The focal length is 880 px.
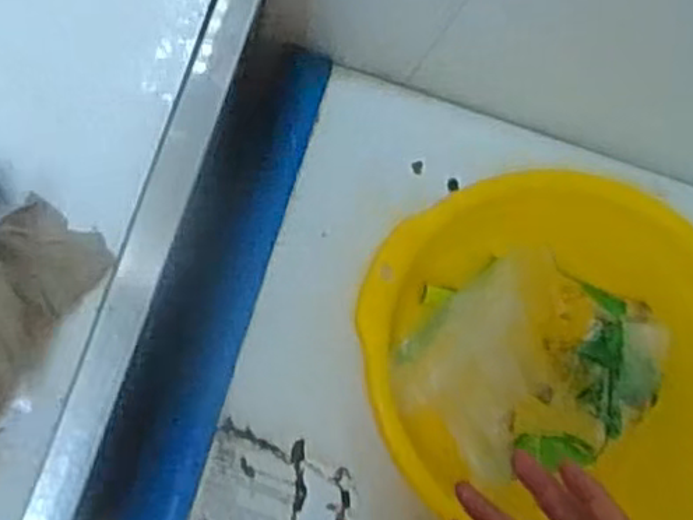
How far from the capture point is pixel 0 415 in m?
0.453

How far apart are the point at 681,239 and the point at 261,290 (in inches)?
12.71

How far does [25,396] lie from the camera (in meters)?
0.461

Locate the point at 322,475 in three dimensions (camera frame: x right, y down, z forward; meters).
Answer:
(-0.021, 0.171, 0.721)

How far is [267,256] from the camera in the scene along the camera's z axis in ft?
2.467

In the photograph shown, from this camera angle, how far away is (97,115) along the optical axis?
50.6cm

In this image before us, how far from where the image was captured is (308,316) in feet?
2.455

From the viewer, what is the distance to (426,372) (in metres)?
0.728

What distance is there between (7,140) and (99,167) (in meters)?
0.059

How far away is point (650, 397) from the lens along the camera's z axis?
74.2cm

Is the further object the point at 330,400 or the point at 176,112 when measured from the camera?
the point at 330,400

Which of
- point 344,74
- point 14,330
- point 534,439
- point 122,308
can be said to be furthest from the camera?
point 344,74

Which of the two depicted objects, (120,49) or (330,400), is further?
(330,400)

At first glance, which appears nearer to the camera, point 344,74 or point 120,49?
point 120,49

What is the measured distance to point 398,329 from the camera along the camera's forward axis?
29.24 inches

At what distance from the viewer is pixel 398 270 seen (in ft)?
2.192

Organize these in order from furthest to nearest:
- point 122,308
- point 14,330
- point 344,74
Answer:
point 344,74, point 122,308, point 14,330

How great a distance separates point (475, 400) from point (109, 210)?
35.5 centimetres

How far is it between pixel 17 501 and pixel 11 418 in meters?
0.043

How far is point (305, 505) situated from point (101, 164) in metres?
0.348

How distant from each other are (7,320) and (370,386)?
1.011 feet

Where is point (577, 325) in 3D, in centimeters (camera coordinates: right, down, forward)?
(18.8, 5.3, 79.3)

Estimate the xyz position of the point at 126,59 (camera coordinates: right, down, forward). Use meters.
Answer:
(-0.132, -0.122, 0.517)
